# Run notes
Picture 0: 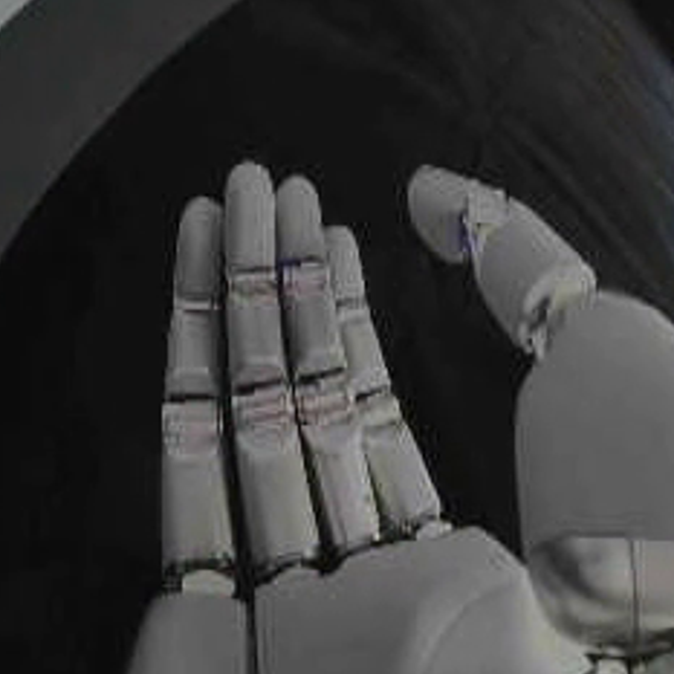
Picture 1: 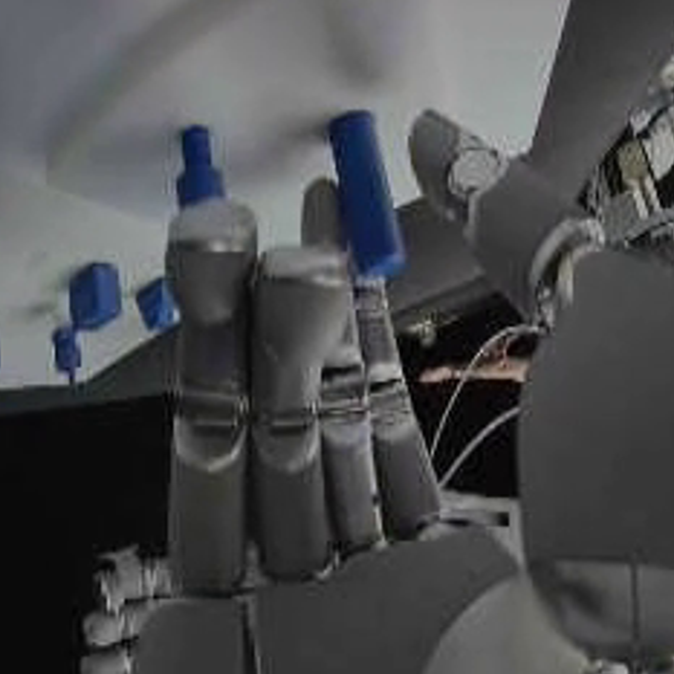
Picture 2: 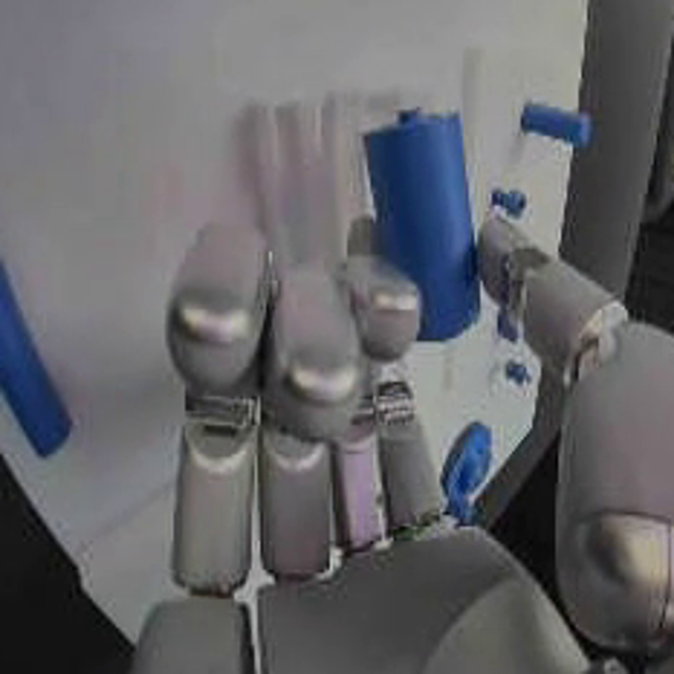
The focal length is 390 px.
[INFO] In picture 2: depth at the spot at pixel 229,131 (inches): 4.9
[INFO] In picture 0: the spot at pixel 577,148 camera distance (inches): 39.0
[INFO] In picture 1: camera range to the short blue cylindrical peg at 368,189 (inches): 4.5
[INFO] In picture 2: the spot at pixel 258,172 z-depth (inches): 5.3
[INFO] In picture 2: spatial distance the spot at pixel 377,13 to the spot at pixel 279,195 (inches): 2.8
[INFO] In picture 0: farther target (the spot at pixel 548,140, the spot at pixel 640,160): spot at pixel 640,160
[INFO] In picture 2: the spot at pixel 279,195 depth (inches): 5.6
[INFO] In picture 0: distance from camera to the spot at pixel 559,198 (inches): 35.3
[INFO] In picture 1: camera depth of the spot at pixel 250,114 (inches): 4.3
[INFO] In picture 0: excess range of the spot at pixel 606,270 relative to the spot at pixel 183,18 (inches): 24.7
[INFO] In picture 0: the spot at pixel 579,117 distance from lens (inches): 41.3
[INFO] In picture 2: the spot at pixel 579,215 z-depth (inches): 12.9
